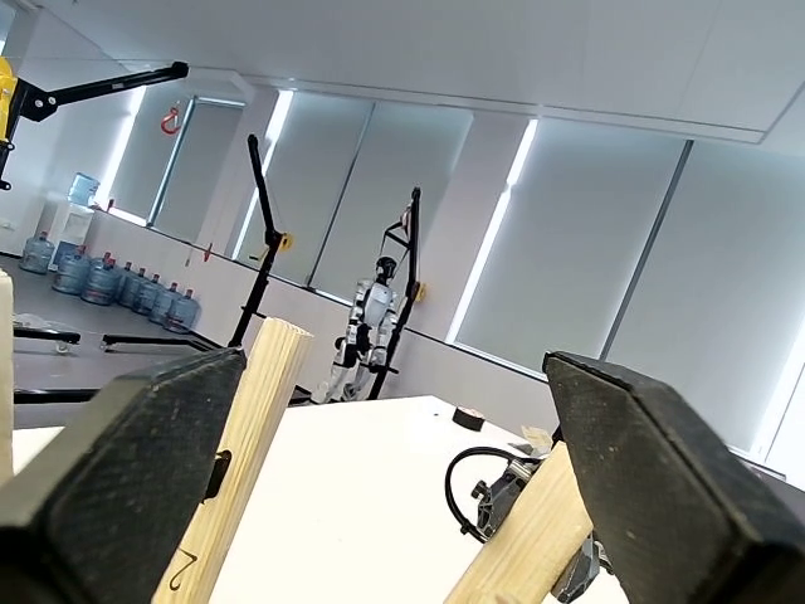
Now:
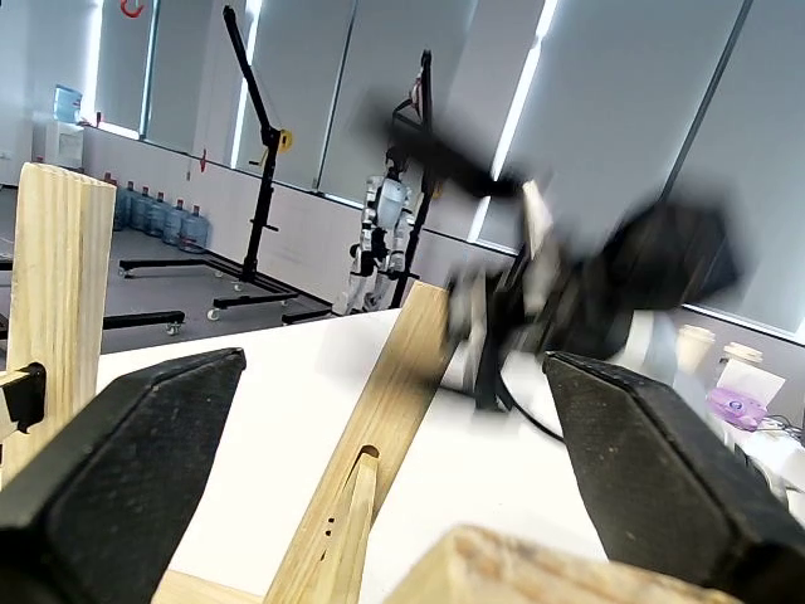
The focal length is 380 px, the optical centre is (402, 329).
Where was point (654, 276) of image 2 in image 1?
hidden
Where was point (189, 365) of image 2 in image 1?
on the gripper
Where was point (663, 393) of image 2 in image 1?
on the gripper
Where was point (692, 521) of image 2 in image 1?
on the gripper
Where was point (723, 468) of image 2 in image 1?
on the gripper
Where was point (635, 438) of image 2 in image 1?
on the gripper
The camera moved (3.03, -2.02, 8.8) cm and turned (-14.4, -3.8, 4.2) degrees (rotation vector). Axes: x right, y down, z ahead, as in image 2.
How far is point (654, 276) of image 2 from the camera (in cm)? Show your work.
Match in image 1: hidden, so can't triangulate
Depth by eye ≈ 18.0 cm
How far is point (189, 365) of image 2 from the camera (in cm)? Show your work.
Match in image 1: it moves with the camera, so can't triangulate
Depth by eye ≈ 7.6 cm
